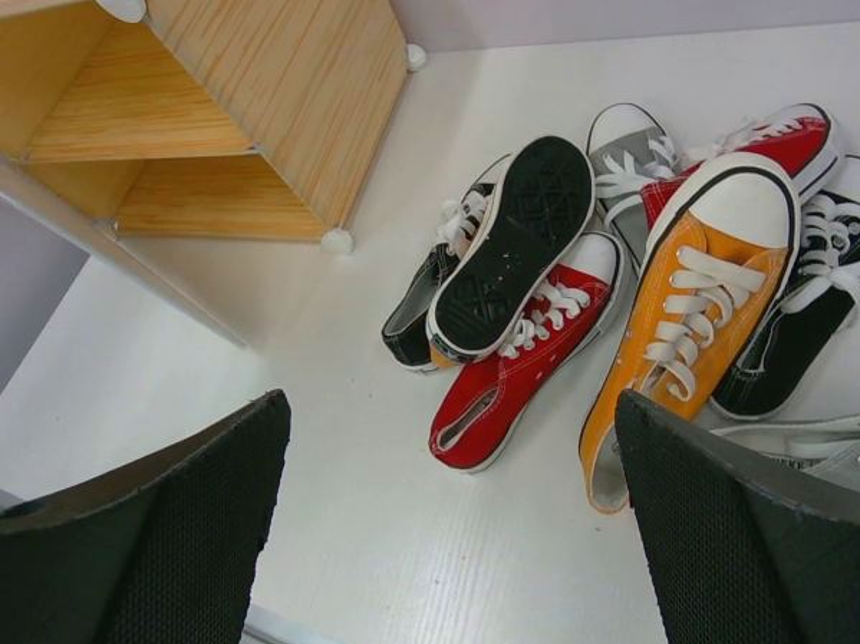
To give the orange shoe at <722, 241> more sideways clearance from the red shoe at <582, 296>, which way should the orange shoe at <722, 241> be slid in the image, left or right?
Right.
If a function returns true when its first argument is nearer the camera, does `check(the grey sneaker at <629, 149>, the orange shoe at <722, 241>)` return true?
No.
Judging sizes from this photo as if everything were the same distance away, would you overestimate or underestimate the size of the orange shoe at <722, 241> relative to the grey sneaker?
Overestimate.
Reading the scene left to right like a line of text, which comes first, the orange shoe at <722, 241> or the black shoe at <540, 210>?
The black shoe.
